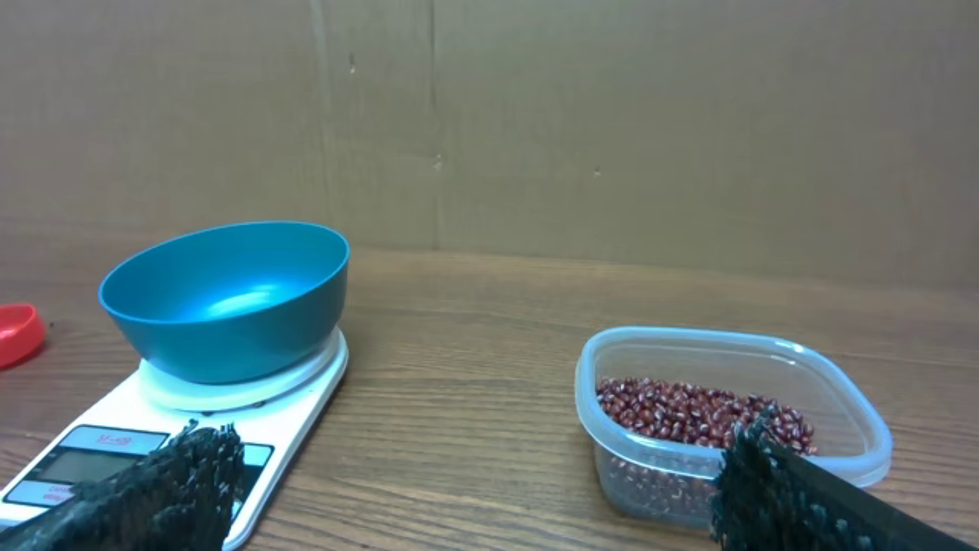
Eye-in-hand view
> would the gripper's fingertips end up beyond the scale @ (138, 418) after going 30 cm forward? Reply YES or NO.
YES.
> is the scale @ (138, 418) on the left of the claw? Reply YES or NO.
YES.
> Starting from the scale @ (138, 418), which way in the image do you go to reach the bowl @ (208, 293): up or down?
Up.
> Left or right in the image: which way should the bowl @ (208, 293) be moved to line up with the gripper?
Right.
